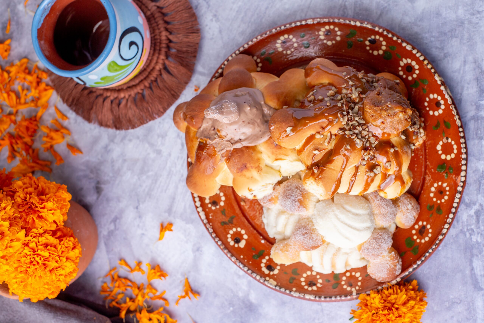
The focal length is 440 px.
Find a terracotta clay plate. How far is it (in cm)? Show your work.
Location: (425, 159)
Edge pixels: (294, 294), (398, 36)
Size in pixels = √((398 - 294)² + (294 - 36)²) = 278 px
True size ≈ 27.5 cm
Depth = focal length × true size / size in pixels = 440 × 27.5 / 278 = 43.5 cm
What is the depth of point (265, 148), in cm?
39.1
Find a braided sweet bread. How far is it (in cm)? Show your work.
Location: (350, 132)
Edge pixels: (301, 101), (411, 174)
Size in pixels = √((411 - 301)² + (174 - 101)²) = 132 px
True size ≈ 11.0 cm
Depth = focal length × true size / size in pixels = 440 × 11.0 / 132 = 36.7 cm
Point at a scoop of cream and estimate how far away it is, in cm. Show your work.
Location: (236, 119)
Edge pixels: (198, 137), (268, 106)
Size in pixels = √((268 - 198)² + (137 - 106)²) = 77 px
True size ≈ 6.6 cm
Depth = focal length × true size / size in pixels = 440 × 6.6 / 77 = 37.7 cm
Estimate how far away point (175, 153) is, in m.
0.498
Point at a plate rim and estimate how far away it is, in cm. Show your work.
Location: (462, 154)
Edge pixels: (344, 299), (364, 20)
Size in pixels = √((364 - 344)² + (299 - 20)²) = 280 px
True size ≈ 27.2 cm
Depth = focal length × true size / size in pixels = 440 × 27.2 / 280 = 42.7 cm
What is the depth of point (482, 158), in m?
0.451
